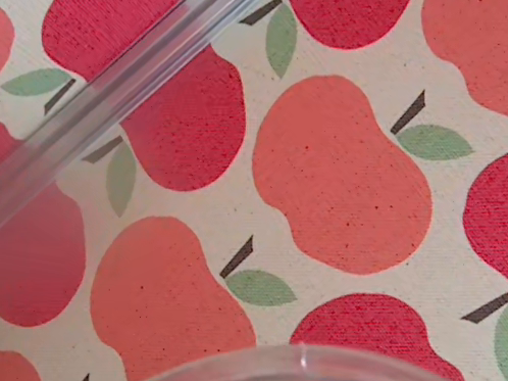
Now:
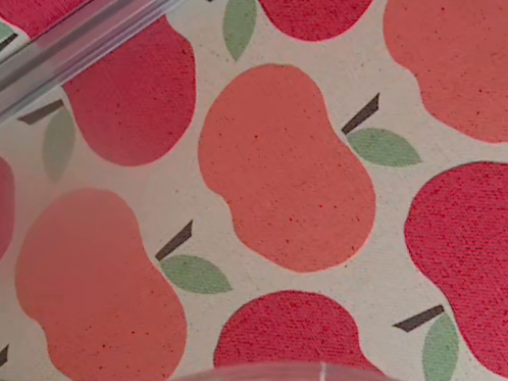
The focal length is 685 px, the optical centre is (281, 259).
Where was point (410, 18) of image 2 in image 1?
[449, 13]
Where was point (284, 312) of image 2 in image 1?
[349, 315]
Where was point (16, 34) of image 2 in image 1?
[74, 79]
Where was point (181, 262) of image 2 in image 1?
[245, 277]
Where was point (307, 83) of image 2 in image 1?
[352, 90]
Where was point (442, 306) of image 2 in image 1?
out of view
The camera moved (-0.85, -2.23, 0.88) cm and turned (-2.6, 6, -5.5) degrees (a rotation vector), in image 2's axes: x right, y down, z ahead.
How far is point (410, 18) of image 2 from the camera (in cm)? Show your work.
Match in image 1: (449, 13)
Lens distortion: small, but non-square pixels can throw off triangulation
Depth by eye: about 63.6 cm
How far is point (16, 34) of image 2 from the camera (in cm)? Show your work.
Match in image 1: (74, 79)
Lens distortion: small, but non-square pixels can throw off triangulation
Depth by eye: about 61.0 cm
